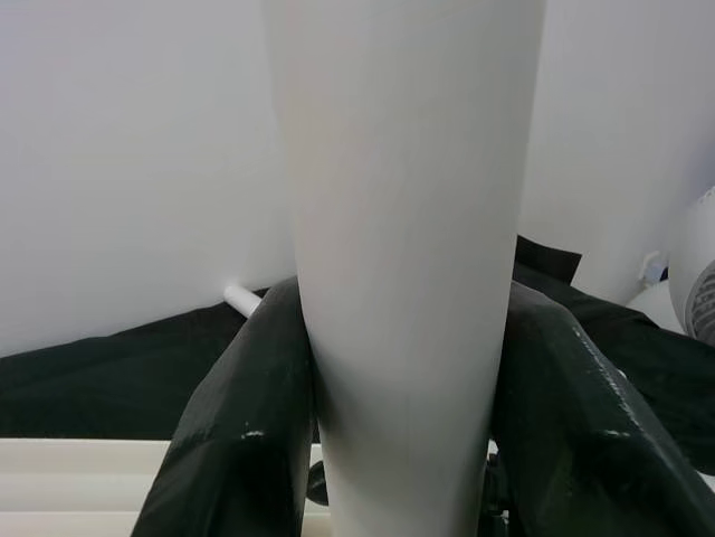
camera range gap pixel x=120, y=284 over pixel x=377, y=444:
0.39 m
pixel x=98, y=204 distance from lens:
0.42 m
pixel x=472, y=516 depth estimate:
0.09 m
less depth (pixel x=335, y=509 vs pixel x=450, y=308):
Pixel x=450, y=308
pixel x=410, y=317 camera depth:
0.06 m
